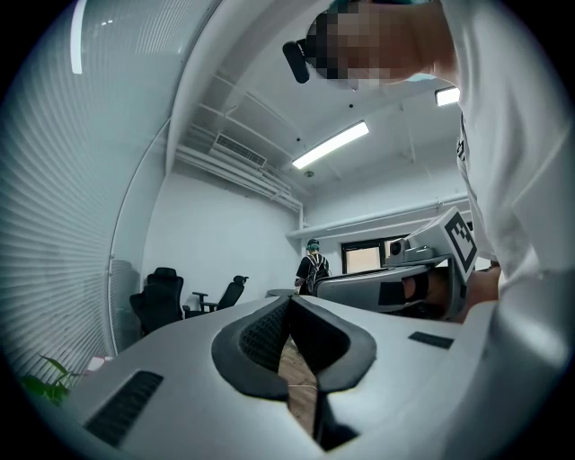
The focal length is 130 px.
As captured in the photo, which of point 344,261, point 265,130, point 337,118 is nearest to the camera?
point 337,118

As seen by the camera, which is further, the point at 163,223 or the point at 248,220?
the point at 248,220

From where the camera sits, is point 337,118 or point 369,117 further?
point 337,118

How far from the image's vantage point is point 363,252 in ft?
8.875

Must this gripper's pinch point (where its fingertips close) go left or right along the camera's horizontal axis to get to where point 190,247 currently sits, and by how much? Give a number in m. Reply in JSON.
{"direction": "left", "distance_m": 1.532}

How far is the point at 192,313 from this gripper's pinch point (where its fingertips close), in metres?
2.264

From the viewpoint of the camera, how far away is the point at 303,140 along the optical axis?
2.182 m

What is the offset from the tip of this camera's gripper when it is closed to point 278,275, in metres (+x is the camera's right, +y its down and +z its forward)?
(-0.229, 1.020, 2.881)

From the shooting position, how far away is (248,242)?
2616 mm

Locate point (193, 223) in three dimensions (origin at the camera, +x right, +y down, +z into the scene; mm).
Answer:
(-1532, -89, 1937)

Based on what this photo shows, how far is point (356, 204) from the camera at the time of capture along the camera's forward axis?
8.619ft

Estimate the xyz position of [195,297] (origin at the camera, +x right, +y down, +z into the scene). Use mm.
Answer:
(-1454, 1092, 1745)

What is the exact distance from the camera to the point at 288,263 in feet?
10.840

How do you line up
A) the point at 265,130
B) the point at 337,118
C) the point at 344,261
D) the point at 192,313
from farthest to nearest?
1. the point at 344,261
2. the point at 265,130
3. the point at 337,118
4. the point at 192,313

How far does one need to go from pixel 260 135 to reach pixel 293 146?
2.725 feet

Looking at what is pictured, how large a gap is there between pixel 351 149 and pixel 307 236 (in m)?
2.140

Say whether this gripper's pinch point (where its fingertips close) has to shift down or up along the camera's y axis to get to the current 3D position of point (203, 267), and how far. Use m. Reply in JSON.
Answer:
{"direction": "down", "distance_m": 0.574}

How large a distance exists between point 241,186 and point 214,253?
4.852 ft

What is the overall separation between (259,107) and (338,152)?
1.605 meters

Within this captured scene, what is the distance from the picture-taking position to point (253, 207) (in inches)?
112.03

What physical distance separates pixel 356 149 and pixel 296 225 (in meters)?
2.372

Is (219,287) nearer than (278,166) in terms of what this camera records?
Yes

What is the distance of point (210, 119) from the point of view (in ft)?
5.492

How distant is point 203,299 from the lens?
1.768 metres

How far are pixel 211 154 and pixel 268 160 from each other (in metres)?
1.199

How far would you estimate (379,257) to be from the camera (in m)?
2.425

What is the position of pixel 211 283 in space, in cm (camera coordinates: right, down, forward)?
(-126.2, 91.1, 197.5)
